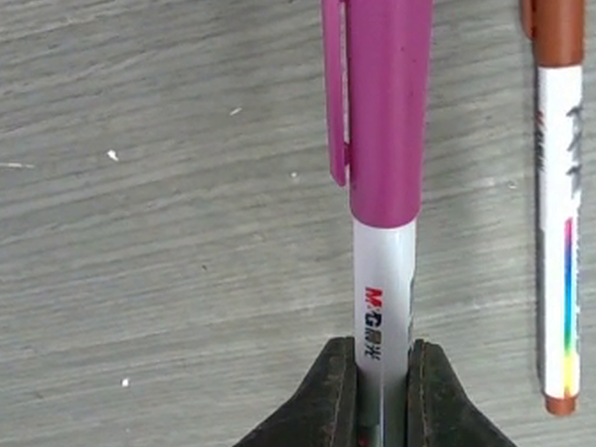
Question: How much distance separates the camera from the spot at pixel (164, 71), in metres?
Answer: The spot at pixel (164, 71) sits about 0.186 metres away.

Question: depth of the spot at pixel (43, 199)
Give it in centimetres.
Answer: The depth is 20.4 centimetres.

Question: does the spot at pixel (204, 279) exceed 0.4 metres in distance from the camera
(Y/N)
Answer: N

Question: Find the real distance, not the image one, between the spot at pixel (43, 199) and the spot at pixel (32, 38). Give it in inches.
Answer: My estimate is 1.7 inches.

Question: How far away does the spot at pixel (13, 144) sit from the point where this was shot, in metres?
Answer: Estimated at 0.200 metres.

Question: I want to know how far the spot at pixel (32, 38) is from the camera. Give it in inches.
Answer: Roughly 7.4 inches.

